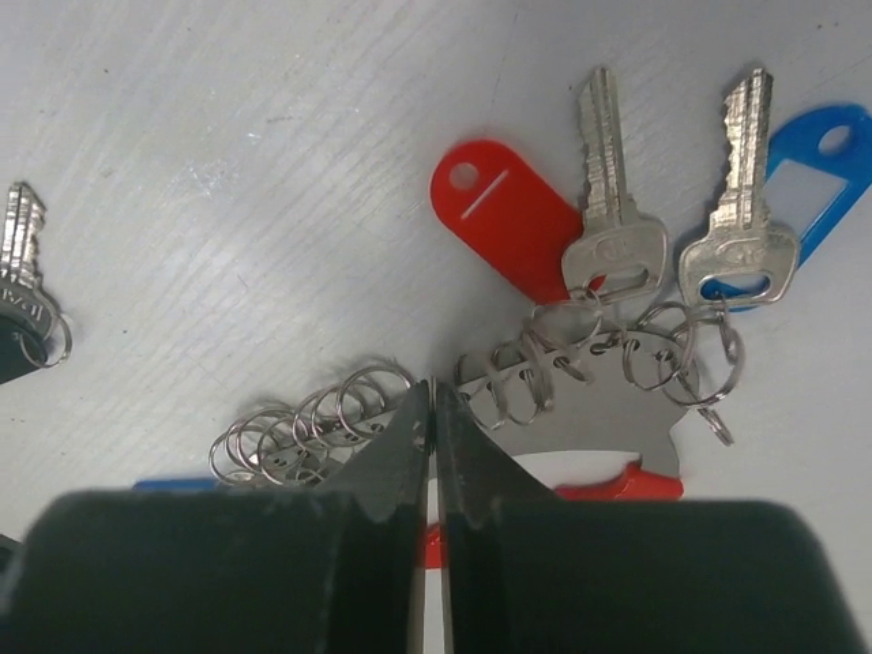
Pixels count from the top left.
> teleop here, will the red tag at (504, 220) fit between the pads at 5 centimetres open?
yes
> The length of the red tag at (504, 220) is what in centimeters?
It's about 3.6 centimetres long.
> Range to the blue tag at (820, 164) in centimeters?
It's 10.7 centimetres away.
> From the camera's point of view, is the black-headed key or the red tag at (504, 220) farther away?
The black-headed key is the farther one.
